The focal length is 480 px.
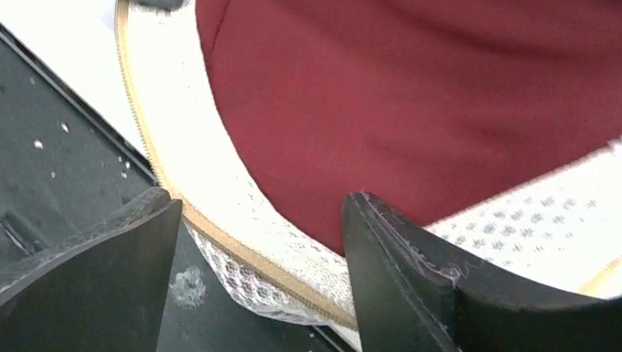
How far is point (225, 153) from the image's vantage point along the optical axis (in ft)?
0.547

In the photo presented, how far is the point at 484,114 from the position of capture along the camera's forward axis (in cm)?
18.9

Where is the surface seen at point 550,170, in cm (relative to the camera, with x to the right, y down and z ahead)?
(9.0, -0.2, 18.8)

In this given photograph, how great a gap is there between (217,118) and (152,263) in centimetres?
6.7

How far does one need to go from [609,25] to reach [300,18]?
0.381 feet

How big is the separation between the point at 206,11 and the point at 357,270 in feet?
0.349

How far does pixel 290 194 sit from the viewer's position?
176 millimetres

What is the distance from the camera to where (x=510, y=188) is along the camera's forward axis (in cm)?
18.7

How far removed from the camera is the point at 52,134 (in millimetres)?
217

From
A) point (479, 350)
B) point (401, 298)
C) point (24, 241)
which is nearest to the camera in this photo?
point (479, 350)

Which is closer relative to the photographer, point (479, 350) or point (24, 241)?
point (479, 350)

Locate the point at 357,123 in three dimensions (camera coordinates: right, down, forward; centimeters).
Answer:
(1.8, -2.1, 18.8)

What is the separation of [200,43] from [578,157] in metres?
0.148

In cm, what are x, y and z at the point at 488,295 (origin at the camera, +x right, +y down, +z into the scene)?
(2.4, 1.6, 7.0)

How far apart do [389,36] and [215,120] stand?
7.6 centimetres

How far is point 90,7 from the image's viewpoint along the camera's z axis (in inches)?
8.84

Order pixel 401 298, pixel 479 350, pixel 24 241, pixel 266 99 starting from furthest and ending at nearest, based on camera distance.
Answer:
pixel 24 241
pixel 266 99
pixel 401 298
pixel 479 350

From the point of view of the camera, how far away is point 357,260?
0.135m

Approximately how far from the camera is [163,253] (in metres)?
0.132

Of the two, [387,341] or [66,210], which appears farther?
[66,210]

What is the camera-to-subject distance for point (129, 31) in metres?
0.154

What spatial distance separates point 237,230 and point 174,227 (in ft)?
0.065

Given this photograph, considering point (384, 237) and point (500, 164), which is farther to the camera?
point (500, 164)
